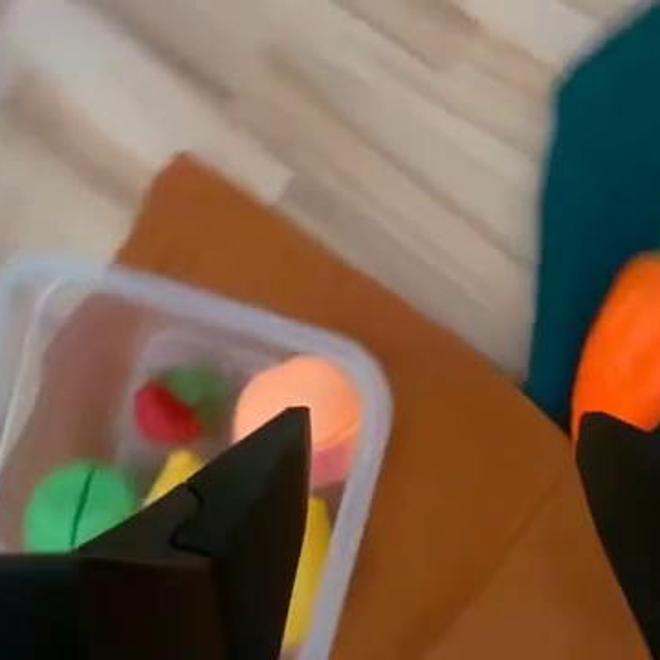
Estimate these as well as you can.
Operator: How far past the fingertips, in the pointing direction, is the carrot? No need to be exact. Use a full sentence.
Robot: The fingertips would draw level with the carrot after a forward move of 81 mm.
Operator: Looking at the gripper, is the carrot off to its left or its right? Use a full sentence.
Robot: To line up with the carrot, the gripper must shift right.
